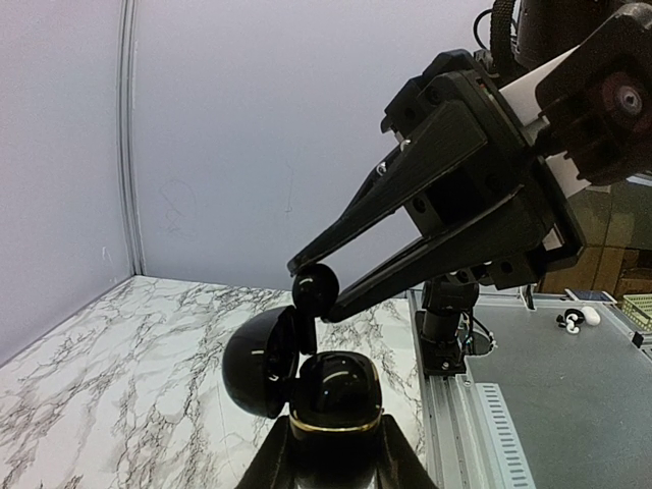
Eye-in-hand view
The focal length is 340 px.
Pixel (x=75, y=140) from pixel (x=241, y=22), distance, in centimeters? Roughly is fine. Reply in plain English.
The segment joining pixel (x=75, y=140) and pixel (x=241, y=22) has a length of 46 cm.
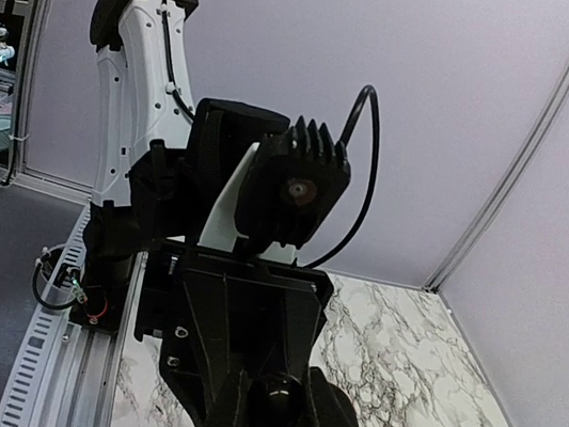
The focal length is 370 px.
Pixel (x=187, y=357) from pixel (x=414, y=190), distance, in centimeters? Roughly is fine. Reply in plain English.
The segment joining pixel (x=187, y=357) and pixel (x=414, y=190) has a length of 70 cm.
